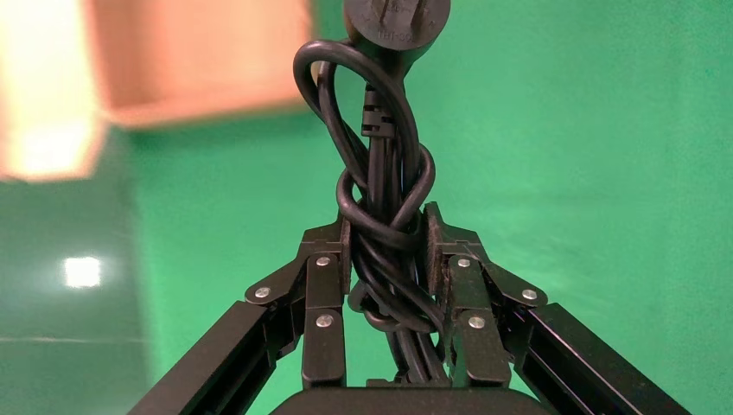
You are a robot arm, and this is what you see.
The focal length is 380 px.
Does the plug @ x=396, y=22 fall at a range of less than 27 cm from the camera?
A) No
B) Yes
B) Yes
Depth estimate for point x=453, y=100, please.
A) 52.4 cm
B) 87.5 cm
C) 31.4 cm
C) 31.4 cm
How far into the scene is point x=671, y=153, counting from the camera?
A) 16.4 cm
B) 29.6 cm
B) 29.6 cm
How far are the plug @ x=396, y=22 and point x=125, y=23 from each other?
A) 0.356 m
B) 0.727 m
A) 0.356 m
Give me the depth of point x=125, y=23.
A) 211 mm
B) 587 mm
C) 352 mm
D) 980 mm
C) 352 mm
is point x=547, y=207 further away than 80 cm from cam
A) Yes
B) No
B) No
